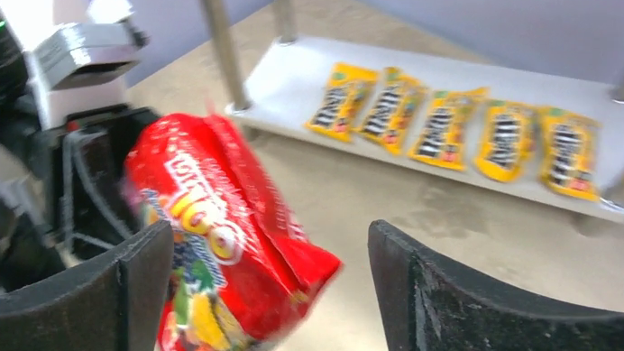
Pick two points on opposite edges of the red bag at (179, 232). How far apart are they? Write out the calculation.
Physical size: about 14.2 cm
Edges: (125, 163), (271, 348)
Apparent size = sqrt((271 - 125)^2 + (348 - 163)^2) = 236 px
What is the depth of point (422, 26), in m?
0.72
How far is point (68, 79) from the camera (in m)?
0.22
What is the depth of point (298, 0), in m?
0.83
